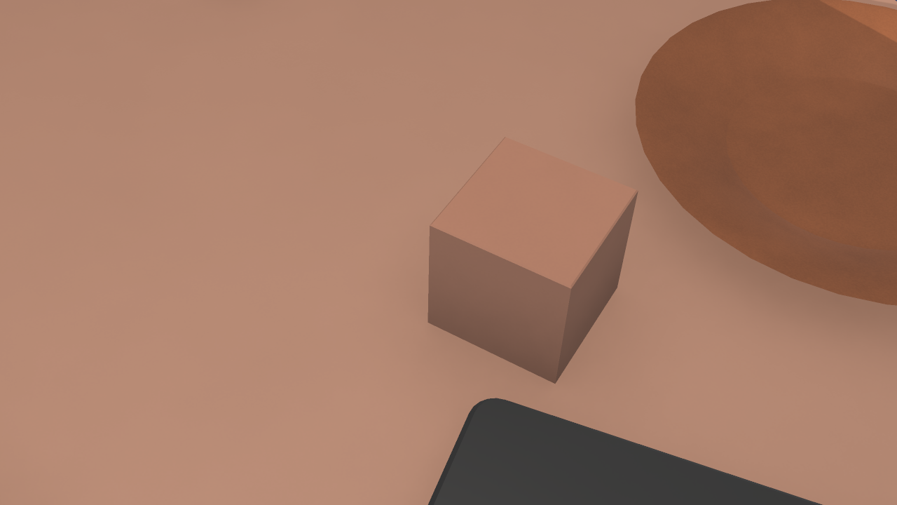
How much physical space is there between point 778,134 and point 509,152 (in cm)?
14.3

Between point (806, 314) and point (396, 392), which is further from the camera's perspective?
point (806, 314)

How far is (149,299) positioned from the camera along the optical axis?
15.25 inches

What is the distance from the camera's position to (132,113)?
456 mm

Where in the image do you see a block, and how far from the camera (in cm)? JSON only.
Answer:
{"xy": [528, 257], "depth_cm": 33.7}

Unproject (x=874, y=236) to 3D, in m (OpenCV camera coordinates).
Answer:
(0.163, -0.006, 0.412)

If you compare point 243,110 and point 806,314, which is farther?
point 243,110

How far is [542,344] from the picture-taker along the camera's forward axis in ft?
1.17

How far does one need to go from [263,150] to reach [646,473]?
0.682 ft

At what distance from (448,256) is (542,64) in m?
0.17

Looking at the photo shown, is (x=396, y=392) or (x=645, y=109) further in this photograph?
(x=645, y=109)

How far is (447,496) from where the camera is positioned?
323 mm

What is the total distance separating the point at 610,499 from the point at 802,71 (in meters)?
0.24

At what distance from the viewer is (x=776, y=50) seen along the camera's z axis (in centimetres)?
48.1

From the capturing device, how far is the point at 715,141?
44.4cm

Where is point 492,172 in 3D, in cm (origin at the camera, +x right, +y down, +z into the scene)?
(1.5, -2.7, 36.3)

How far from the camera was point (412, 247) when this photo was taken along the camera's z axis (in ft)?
1.34

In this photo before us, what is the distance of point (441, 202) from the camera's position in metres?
0.42
